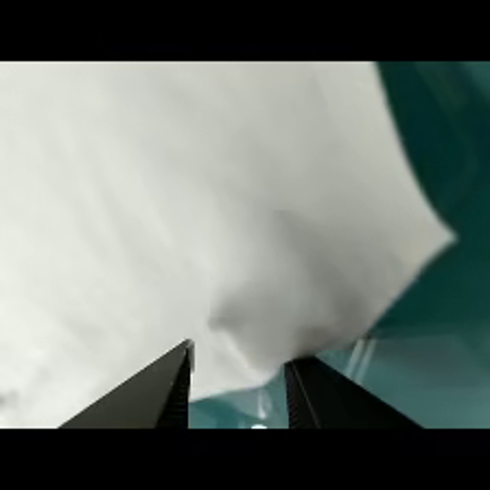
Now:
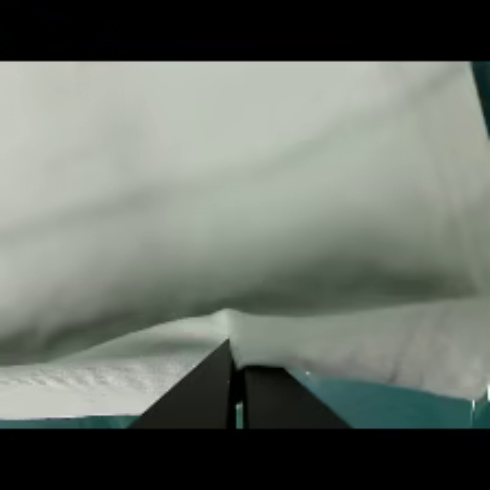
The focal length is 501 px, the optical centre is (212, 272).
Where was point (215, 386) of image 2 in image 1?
on the gripper
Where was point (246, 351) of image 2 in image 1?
moved
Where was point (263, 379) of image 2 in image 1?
on the gripper
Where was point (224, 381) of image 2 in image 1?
on the gripper
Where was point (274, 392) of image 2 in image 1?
on the gripper
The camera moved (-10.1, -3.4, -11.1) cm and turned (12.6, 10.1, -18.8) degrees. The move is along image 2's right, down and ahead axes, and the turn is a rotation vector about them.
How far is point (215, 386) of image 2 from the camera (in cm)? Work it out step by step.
Match in image 1: it moves with the camera, so can't triangulate
Depth: about 15.1 cm
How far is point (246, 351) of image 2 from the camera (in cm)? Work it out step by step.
Match in image 1: it moved, so can't triangulate
Depth: about 18.0 cm
